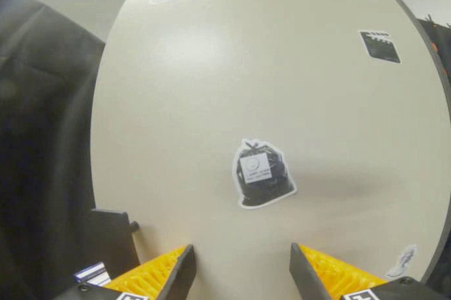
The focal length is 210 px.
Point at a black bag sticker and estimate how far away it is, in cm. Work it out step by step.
Pixel: (260, 169)
Edges: (235, 179), (285, 161)
Size in the image = sqrt((285 - 235)^2 + (179 - 161)^2) = 53 px
True size: about 3.7 cm
Depth = focal length * true size / size in the image = 210 * 3.7 / 53 = 14.7 cm
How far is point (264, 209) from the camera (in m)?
0.14
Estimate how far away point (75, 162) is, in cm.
58.3
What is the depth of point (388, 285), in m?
0.07
